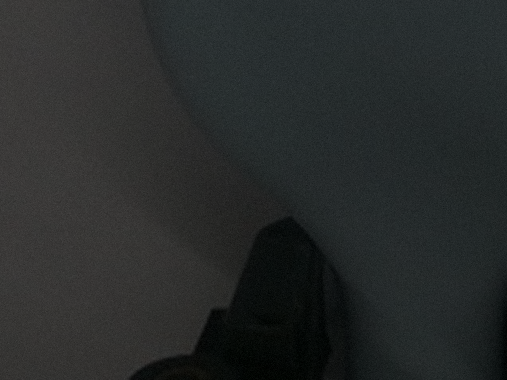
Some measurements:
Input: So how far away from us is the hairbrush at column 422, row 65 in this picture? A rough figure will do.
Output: Estimated at 0.08 meters.
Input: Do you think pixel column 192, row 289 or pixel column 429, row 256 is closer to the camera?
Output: Pixel column 429, row 256 is closer.
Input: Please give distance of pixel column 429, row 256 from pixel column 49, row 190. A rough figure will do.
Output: About 0.07 meters apart.
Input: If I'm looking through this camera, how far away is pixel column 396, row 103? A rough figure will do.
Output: The camera is 0.08 meters from pixel column 396, row 103.
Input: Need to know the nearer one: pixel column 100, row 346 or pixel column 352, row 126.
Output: Closer: pixel column 352, row 126
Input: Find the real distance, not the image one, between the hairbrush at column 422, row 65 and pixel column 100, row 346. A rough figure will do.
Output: Roughly 0.07 meters in a straight line.
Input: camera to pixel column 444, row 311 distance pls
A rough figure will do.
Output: Its depth is about 0.09 meters.
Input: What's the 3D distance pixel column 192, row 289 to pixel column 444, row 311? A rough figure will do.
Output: It comes to 0.04 meters.
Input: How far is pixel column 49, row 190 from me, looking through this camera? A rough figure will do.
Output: The depth is 0.12 meters.
